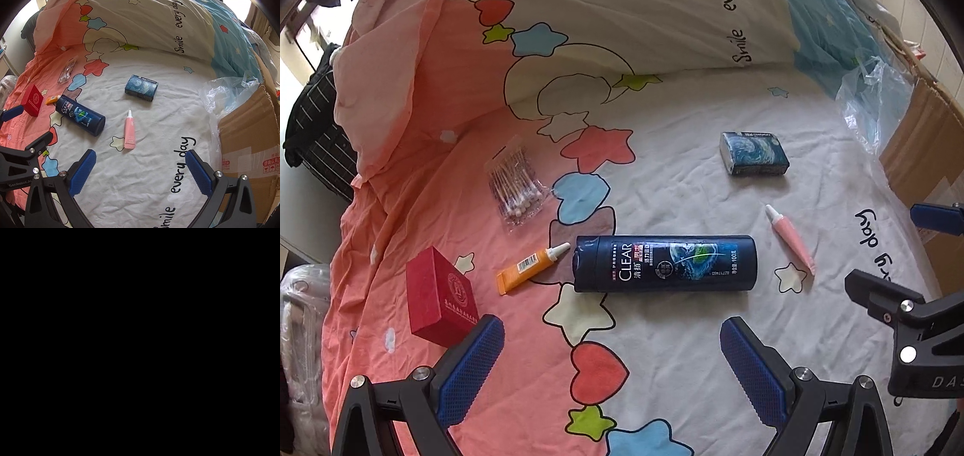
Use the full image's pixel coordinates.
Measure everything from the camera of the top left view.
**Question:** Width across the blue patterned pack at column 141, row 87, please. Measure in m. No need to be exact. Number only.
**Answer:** 0.06

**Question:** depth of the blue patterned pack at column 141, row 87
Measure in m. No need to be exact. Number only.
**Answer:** 0.22

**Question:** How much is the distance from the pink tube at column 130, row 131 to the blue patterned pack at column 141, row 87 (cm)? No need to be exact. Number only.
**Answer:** 9

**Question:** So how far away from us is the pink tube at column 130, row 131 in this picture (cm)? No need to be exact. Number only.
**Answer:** 19

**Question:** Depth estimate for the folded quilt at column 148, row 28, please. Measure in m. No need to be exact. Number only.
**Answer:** 0.23

